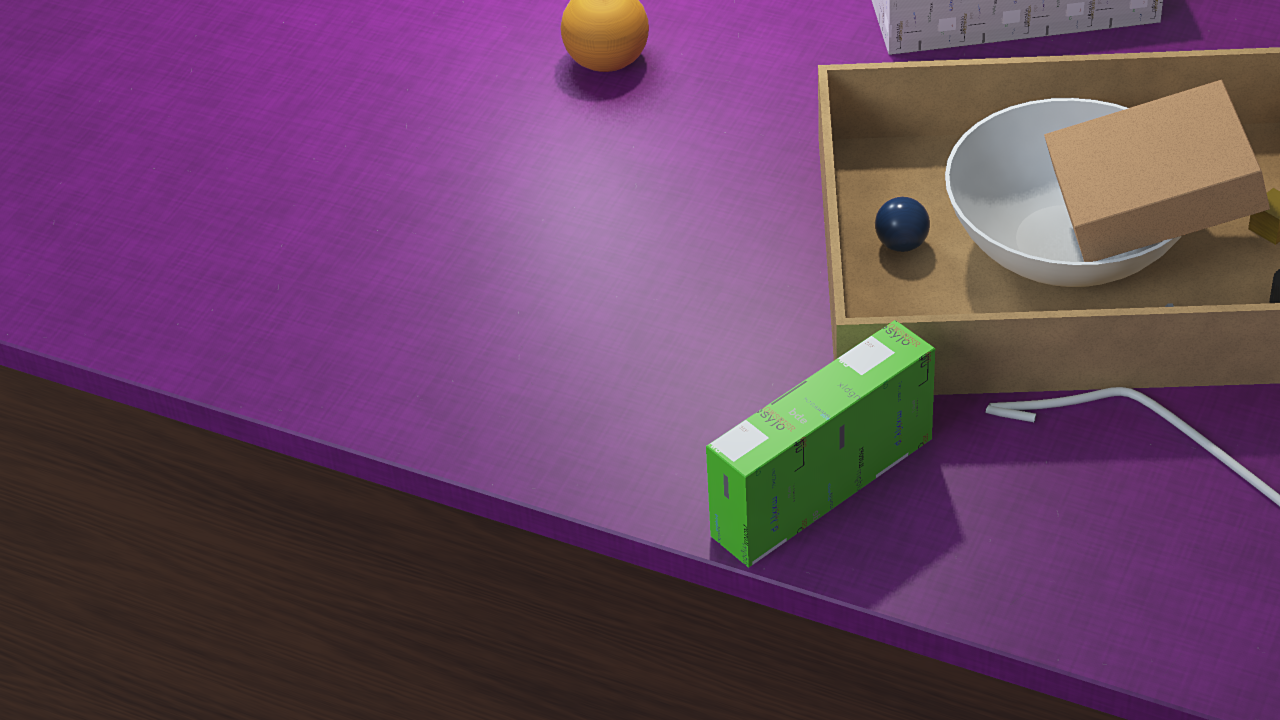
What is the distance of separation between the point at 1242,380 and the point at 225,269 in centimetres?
78.9

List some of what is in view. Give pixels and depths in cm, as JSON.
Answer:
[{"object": "ball", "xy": [902, 224], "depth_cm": 194.6}]

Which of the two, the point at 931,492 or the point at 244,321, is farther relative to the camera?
the point at 244,321

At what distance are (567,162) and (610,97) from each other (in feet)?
0.29

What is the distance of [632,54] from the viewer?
83.97 inches

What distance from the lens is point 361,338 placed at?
194.4cm

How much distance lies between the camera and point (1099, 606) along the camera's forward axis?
1719mm

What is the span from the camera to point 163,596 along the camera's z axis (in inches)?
107.24

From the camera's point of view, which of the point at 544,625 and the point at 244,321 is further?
the point at 544,625

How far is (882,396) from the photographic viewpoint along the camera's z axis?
5.767ft

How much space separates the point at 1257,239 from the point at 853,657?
806 mm

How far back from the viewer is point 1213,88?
1.92m

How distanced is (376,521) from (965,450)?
43.17 inches

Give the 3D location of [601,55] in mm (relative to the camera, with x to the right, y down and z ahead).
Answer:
(-32, -255, 2122)

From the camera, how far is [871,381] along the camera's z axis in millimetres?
1751

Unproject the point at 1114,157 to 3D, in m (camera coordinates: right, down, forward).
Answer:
(0.356, -0.152, 1.901)

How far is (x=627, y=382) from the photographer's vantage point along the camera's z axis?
6.217 ft

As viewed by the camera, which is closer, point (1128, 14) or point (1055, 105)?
point (1055, 105)
